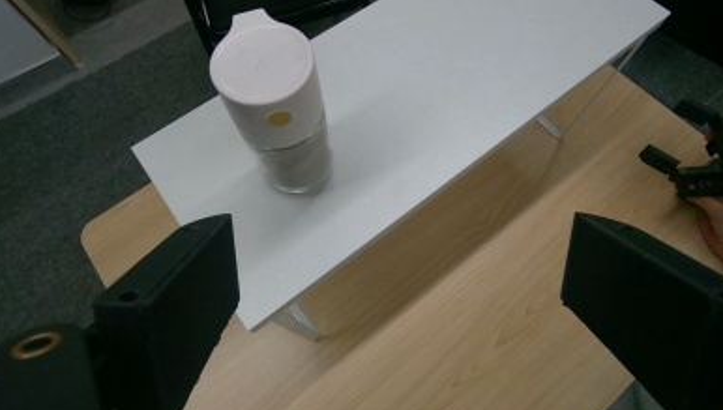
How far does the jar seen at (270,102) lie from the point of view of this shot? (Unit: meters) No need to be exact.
0.24 m
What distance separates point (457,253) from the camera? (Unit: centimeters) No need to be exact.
59 cm
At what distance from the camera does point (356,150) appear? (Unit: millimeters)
391 mm
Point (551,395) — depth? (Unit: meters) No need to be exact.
0.51 m
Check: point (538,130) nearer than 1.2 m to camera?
Yes
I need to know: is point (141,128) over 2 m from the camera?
No
